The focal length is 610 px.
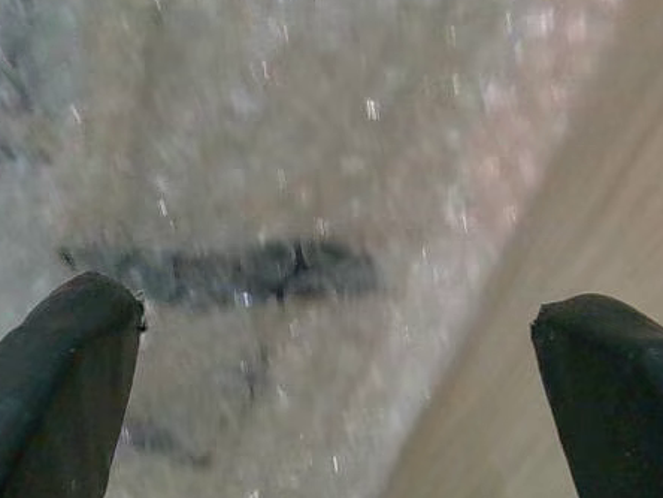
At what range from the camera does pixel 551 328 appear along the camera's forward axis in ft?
0.320

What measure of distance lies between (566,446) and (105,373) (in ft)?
0.230

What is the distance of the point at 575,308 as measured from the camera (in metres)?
0.094

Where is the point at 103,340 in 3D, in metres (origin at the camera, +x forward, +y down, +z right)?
(0.079, 0.012, -0.030)

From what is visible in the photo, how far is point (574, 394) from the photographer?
9.2 centimetres

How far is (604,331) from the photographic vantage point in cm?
8.5

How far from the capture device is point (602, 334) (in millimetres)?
85

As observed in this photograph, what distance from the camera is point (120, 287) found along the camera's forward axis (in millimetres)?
94

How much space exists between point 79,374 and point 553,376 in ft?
0.235

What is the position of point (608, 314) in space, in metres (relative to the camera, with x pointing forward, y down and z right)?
(0.089, 0.009, 0.039)

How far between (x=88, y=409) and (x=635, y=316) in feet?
0.245

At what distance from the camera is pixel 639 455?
0.243 feet

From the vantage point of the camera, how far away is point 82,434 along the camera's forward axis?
0.072 meters

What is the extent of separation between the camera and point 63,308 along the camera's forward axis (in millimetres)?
80

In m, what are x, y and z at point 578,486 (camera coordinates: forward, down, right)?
(0.090, 0.035, 0.036)
